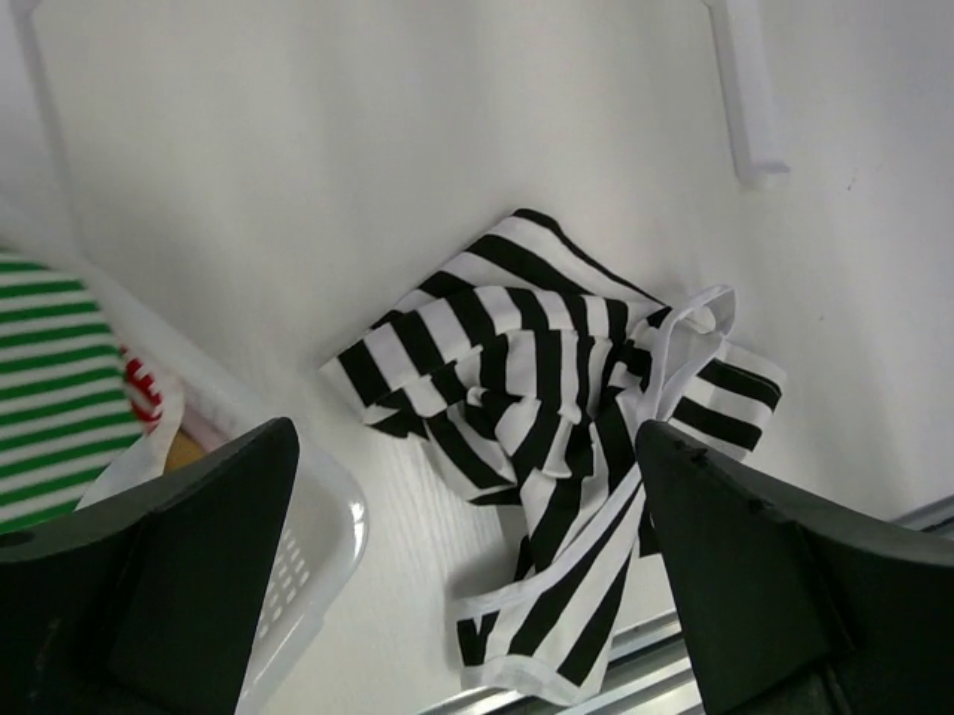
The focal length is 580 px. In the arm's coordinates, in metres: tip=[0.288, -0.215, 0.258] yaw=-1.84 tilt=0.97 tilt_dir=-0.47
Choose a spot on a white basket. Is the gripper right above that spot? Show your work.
White basket: at (319, 551)
Going straight down, the gripper lands at: (373, 419)
Gap right in the image ≈ -0.031 m
Gap up in the image ≈ -0.064 m
Image right, in the arm's axes = (cos(yaw), sin(yaw)) = (cos(-1.84), sin(-1.84)) = (-0.266, -0.964)
Image up, in the arm's axes = (-sin(yaw), cos(yaw)) = (0.964, -0.266)
Move = gap right × image right + gap up × image up = -0.031 × (-0.266, -0.964) + (-0.064) × (0.964, -0.266) = (-0.053, 0.047) m
Target = tip + move = (0.288, -0.215) + (-0.053, 0.047) = (0.235, -0.168) m
Length of the move = √((-0.053)² + 0.047²) = 0.071 m
Lined up (within 0.02 m)? 0.071 ≥ 0.02, so no
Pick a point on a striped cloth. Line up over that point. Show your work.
Striped cloth: at (525, 361)
Going straight down, the gripper lands at: (373, 419)
Gap right in the image ≈ 0.091 m
Gap up in the image ≈ 0.038 m
Image right, in the arm's axes = (cos(yaw), sin(yaw)) = (cos(-1.84), sin(-1.84)) = (-0.266, -0.964)
Image up, in the arm's axes = (-sin(yaw), cos(yaw)) = (0.964, -0.266)
Move = gap right × image right + gap up × image up = 0.091 × (-0.266, -0.964) + 0.038 × (0.964, -0.266) = (0.012, -0.098) m
Target = tip + move = (0.288, -0.215) + (0.012, -0.098) = (0.300, -0.313) m
Length of the move = √(0.012² + (-0.098)²) = 0.099 m
Lined up to begin with (within 0.02 m)? 0.099 ≥ 0.02, so no
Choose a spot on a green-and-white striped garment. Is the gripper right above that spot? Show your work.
Green-and-white striped garment: at (67, 420)
Going straight down, the gripper lands at: (373, 419)
Gap right in the image ≈ -0.129 m
Gap up in the image ≈ 0.000 m
Image right, in the arm's axes = (cos(yaw), sin(yaw)) = (cos(-1.84), sin(-1.84)) = (-0.266, -0.964)
Image up, in the arm's axes = (-sin(yaw), cos(yaw)) = (0.964, -0.266)
Move = gap right × image right + gap up × image up = -0.129 × (-0.266, -0.964) + 0.000 × (0.964, -0.266) = (0.034, 0.124) m
Target = tip + move = (0.288, -0.215) + (0.034, 0.124) = (0.322, -0.091) m
Length of the move = √(0.034² + 0.124²) = 0.129 m
Lined up (within 0.02 m)? 0.129 ≥ 0.02, so no
